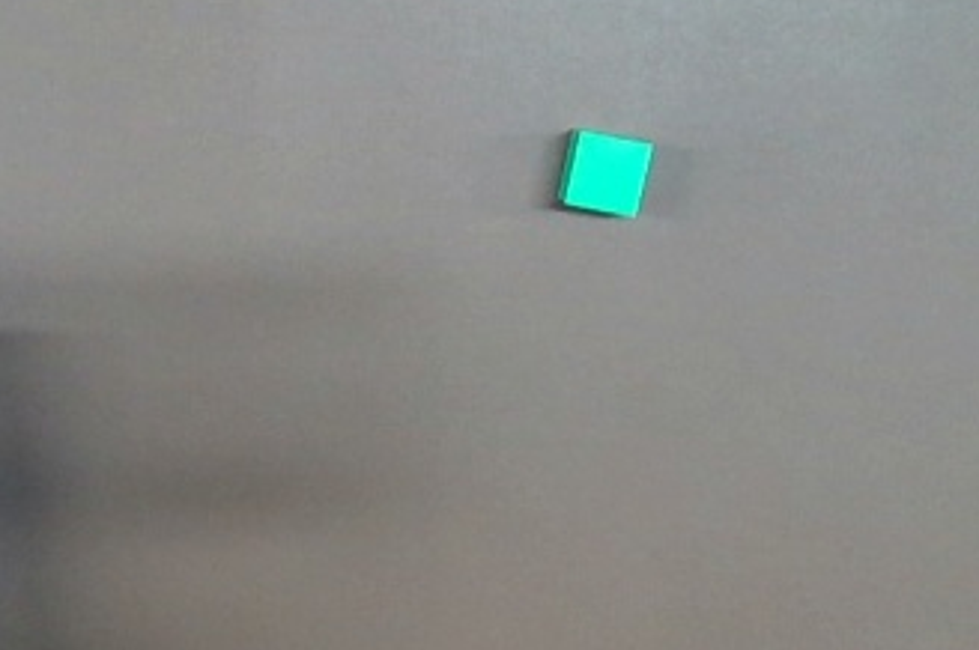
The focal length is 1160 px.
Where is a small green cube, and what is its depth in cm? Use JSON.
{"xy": [604, 171], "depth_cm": 54.9}
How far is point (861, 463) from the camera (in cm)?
61.2
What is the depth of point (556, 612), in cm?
64.8
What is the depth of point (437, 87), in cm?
56.8
